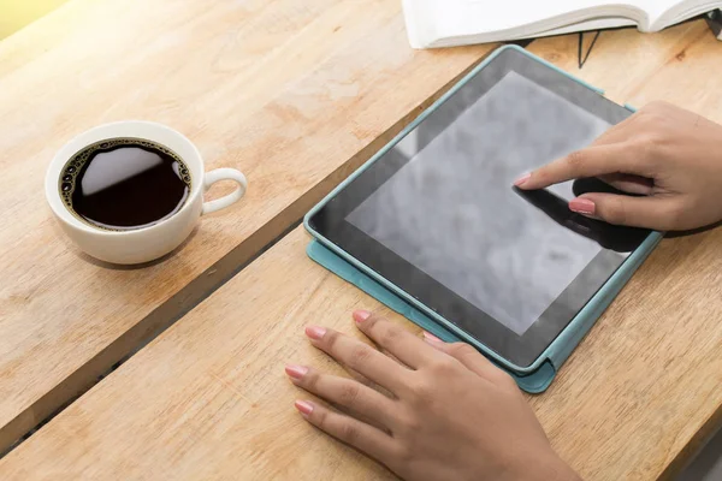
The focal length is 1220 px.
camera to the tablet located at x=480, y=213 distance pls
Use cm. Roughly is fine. ~80 cm.
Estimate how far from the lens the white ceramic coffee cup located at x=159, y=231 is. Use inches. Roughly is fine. ~29 in.
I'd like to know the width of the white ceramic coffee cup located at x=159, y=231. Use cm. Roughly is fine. ~9 cm.
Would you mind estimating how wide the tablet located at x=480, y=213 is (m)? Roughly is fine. ~0.18 m.
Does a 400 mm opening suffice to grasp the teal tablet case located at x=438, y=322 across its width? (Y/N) Y.
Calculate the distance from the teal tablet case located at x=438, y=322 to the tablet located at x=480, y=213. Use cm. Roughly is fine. ~9 cm.
